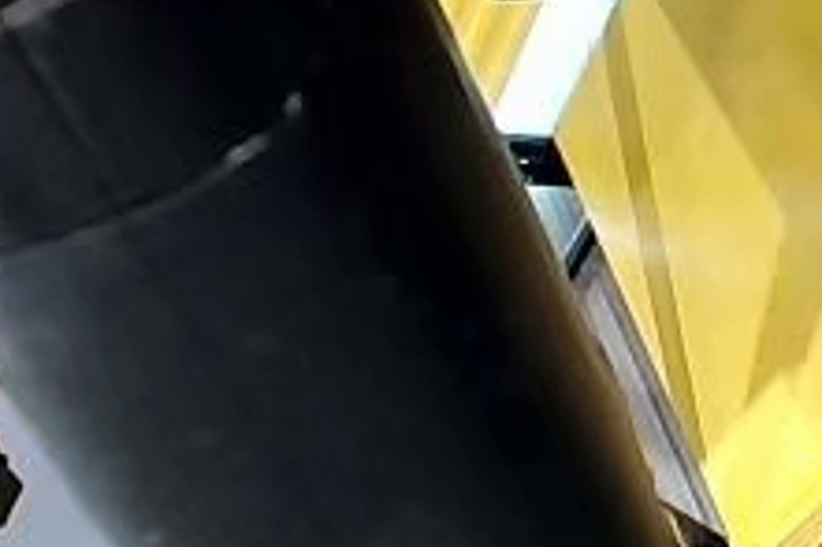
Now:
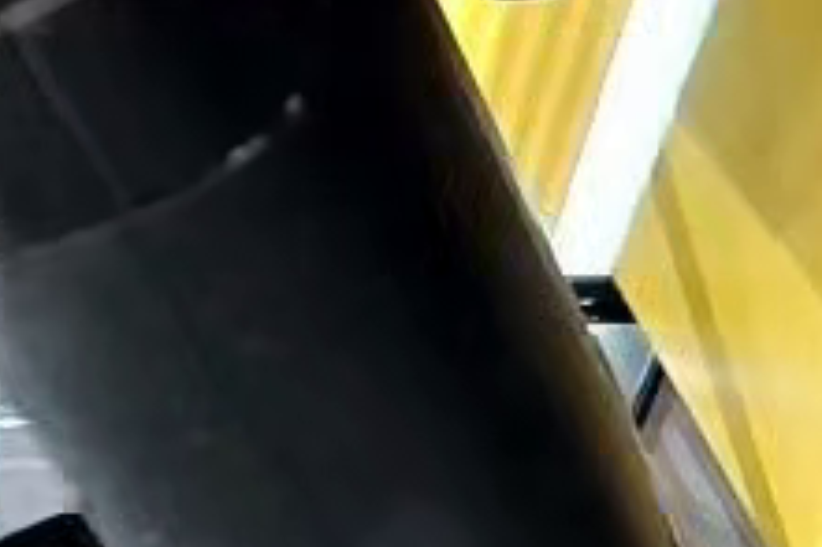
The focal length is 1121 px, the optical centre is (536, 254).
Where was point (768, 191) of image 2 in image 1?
[724, 66]
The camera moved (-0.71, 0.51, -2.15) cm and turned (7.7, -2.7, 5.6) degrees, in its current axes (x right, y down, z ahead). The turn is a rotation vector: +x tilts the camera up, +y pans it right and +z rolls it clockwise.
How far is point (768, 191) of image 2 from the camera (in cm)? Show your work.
Same point in image 1: (724, 66)
Lens distortion: small
With the camera's turn undone = (724, 66) rotated by (-7.7, 2.7, -5.6) degrees = (764, 197)
Shift in y = 197 − 191 = 6 px, too small to triangulate
Depth by eye ≈ 69.9 cm
